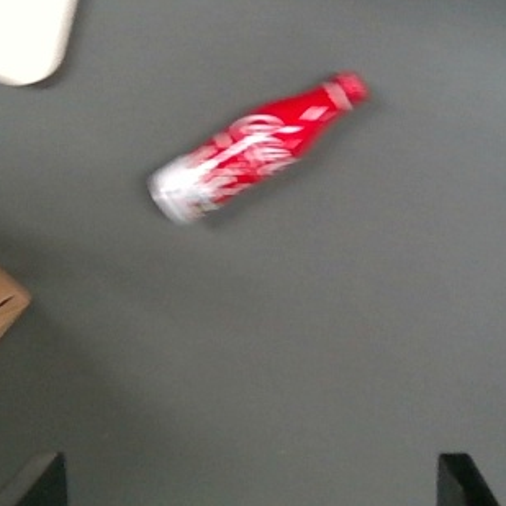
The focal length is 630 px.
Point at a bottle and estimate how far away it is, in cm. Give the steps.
Position in the image: (267, 140)
Edge pixels: (244, 117), (277, 172)
Span in pixels = sqrt((277 - 244)^2 + (172 - 117)^2) = 64 px
True span: about 5.3 cm
Distance = focal length * true span / span in pixels = 630 * 5.3 / 64 = 52.2 cm
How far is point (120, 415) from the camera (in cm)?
63.0
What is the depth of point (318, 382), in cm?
61.2
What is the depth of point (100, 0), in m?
0.525
